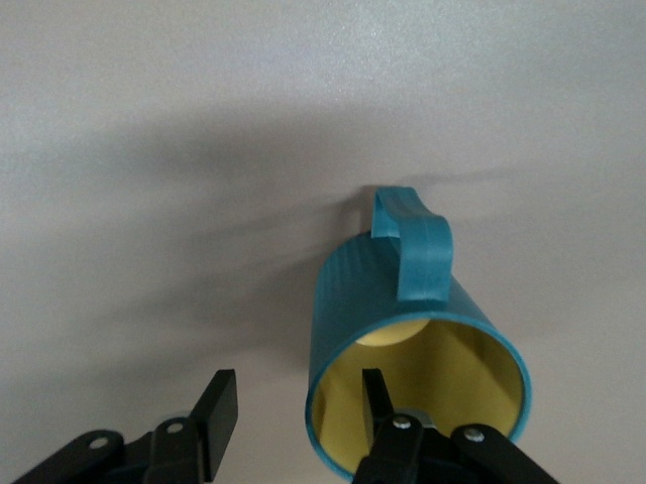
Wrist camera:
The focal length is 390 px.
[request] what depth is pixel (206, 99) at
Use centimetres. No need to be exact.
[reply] I'd say 19 centimetres.
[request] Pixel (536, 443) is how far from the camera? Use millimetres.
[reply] Pixel (536, 443) sits about 274 millimetres away.
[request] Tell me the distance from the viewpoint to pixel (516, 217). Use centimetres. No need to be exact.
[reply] Maybe 21 centimetres.
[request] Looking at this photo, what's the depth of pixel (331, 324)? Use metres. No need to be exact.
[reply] That's 0.15 metres.
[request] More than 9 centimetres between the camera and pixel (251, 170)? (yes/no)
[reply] Yes
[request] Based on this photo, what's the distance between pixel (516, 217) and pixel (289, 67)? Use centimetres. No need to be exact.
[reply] Looks like 14 centimetres.
